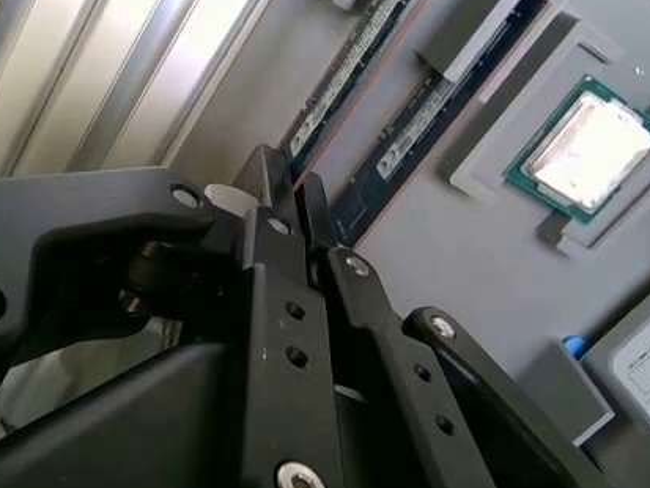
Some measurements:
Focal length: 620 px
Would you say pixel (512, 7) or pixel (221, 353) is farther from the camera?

pixel (512, 7)

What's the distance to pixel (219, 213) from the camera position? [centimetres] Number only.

12.0

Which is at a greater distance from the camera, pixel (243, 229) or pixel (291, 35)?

pixel (291, 35)

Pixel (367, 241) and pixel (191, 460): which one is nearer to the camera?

pixel (191, 460)

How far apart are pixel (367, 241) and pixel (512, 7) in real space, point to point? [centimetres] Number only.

8.9

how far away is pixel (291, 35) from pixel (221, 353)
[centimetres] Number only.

12.1

